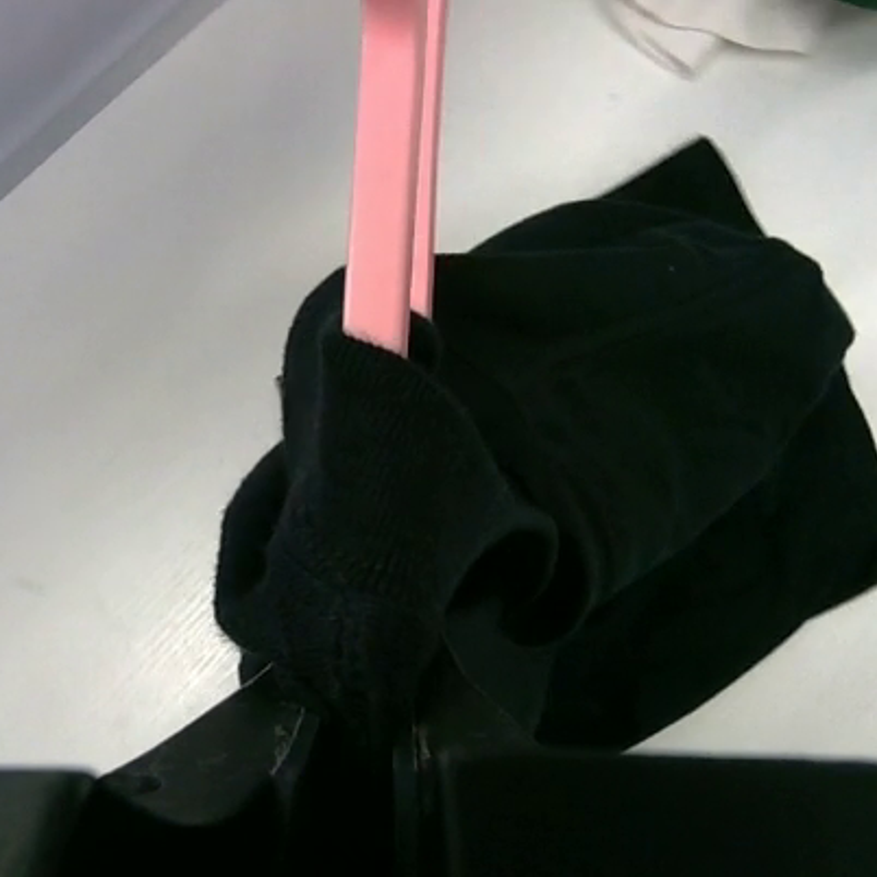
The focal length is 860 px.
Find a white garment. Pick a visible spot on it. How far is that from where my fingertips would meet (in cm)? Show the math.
Where the fingertips would meet: pixel (370, 625), depth ≈ 14.9 cm
White garment: pixel (679, 29), depth ≈ 47.6 cm
Forward = object depth − fingertip depth = 47.6 − 14.9 = 32.7 cm
Right of the fingertips ≈ 16.2 cm
Down from the fingertips ≈ -29.8 cm
Straight-line distance = √(forward² + right² + down²) = √(32.7² + 16.2² + (-29.8)²) = 47.1 cm
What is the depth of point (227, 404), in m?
0.467
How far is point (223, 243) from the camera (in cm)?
48.4
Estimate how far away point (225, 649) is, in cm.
44.3
